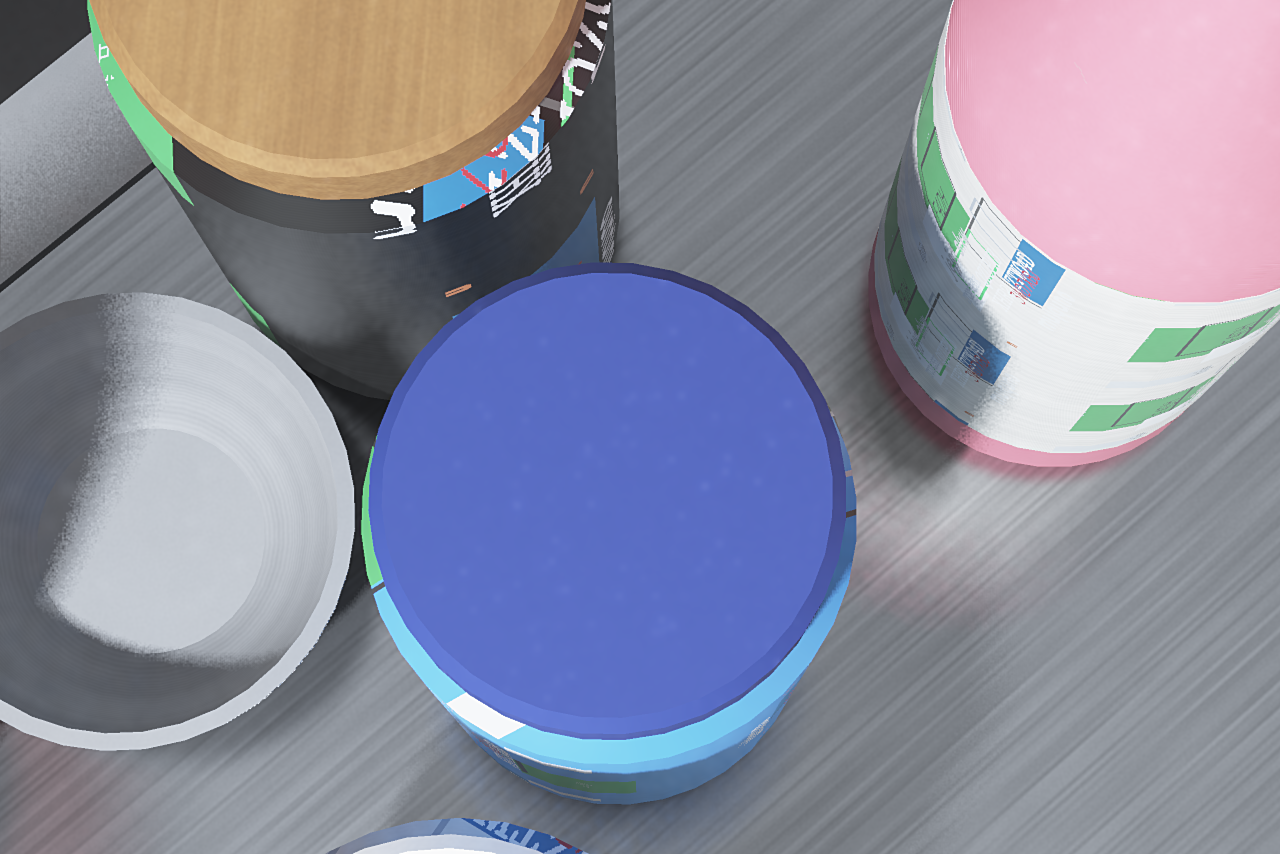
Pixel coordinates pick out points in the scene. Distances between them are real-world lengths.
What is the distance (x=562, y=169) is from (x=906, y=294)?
0.271 ft

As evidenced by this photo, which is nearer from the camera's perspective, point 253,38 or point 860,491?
point 253,38

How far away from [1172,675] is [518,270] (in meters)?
0.152

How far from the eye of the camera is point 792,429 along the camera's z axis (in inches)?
14.17

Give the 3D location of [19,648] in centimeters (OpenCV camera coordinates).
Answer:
(-11.3, 4.0, 48.3)

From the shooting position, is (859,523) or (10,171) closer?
(859,523)

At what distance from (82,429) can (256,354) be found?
4.3cm

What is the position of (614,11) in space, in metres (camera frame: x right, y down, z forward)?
(-0.005, -0.081, 0.518)

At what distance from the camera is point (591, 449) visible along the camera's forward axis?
0.359m

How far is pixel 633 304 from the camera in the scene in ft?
1.192

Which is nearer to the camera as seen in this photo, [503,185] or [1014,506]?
[503,185]

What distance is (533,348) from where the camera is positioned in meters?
0.362

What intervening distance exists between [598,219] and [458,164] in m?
0.088

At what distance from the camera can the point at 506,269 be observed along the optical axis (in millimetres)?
424

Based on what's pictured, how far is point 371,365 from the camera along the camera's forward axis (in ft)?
1.534

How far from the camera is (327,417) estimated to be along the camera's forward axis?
0.472 meters

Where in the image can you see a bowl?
(159, 520)

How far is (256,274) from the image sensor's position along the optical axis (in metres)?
0.423
